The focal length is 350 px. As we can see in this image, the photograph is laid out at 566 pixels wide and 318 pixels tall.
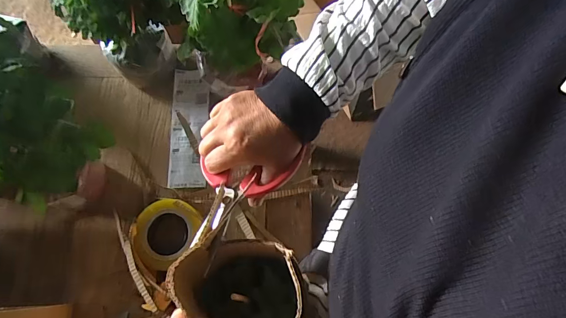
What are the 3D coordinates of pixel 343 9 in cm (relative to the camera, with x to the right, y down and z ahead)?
(6.1, -15.1, 35.8)

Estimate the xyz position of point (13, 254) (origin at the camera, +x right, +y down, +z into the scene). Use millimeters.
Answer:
(-462, 165, 606)

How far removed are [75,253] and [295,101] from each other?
0.52 metres

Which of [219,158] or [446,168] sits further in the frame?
[219,158]

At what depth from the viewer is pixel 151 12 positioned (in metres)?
0.54

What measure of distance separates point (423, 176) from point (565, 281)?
83 mm

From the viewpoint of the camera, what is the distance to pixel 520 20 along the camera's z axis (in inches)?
6.28

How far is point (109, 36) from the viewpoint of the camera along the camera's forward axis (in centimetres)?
55.1

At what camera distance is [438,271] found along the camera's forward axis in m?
0.17

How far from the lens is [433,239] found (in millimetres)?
171

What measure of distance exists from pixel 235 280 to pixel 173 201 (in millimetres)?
276

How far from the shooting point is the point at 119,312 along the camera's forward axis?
0.60 meters

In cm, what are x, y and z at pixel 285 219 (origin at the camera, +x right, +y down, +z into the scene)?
(0.5, 11.3, 66.5)

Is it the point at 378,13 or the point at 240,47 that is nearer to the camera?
the point at 378,13

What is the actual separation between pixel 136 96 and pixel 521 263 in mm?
738

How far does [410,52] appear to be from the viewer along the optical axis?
0.37 meters

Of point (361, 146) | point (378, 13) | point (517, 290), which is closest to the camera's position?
point (517, 290)

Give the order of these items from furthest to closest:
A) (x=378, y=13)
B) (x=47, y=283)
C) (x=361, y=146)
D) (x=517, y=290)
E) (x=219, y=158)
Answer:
(x=361, y=146) → (x=47, y=283) → (x=219, y=158) → (x=378, y=13) → (x=517, y=290)

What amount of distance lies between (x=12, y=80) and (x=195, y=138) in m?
0.32

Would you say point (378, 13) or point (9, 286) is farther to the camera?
point (9, 286)

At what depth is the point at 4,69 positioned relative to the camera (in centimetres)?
45.9

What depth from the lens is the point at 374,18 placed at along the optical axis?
33.7 cm

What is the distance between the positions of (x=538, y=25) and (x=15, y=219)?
0.80 metres
